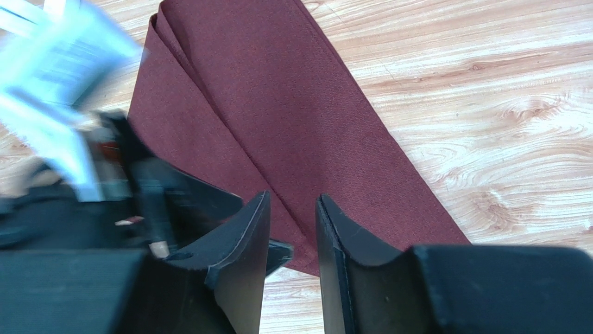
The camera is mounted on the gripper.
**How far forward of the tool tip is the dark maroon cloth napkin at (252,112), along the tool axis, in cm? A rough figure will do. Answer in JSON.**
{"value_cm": 18}

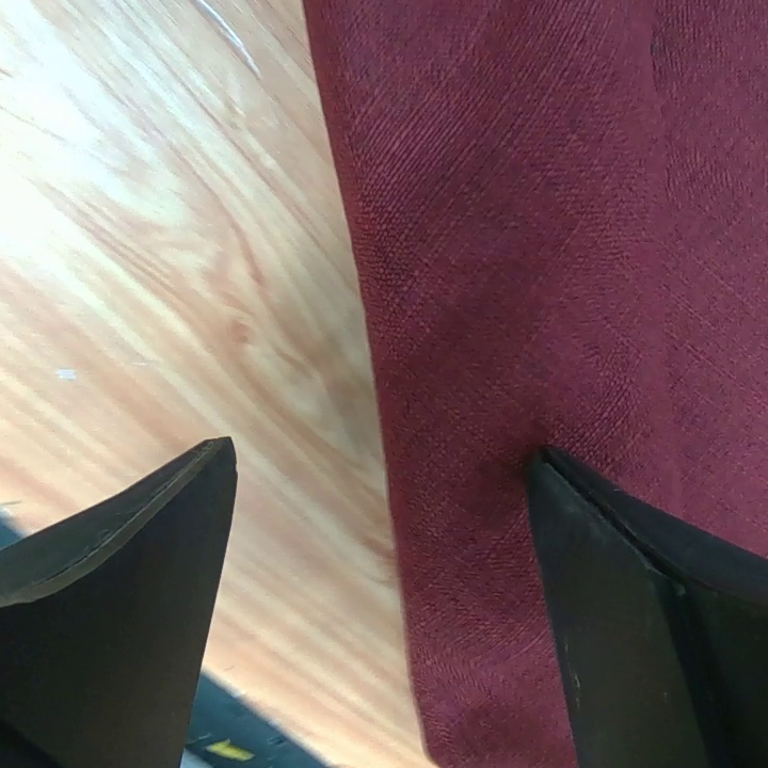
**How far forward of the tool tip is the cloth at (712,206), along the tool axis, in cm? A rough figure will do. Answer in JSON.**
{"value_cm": 6}

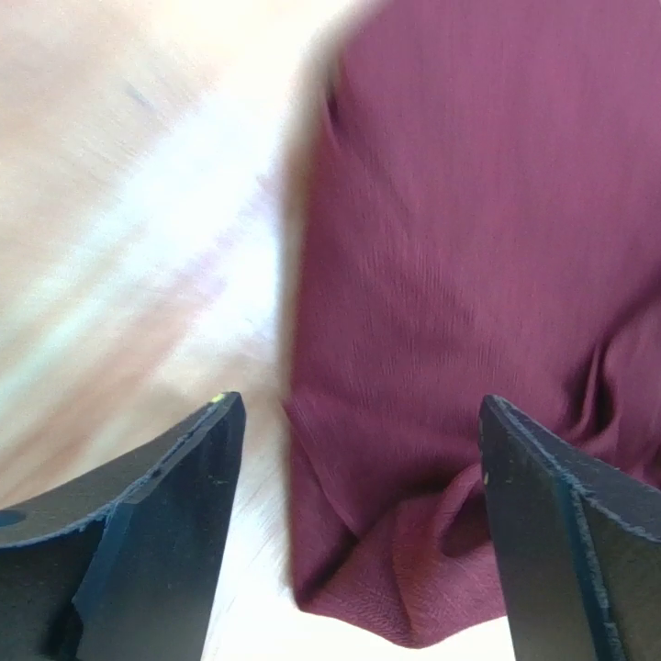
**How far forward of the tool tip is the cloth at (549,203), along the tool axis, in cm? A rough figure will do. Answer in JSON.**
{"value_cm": 11}

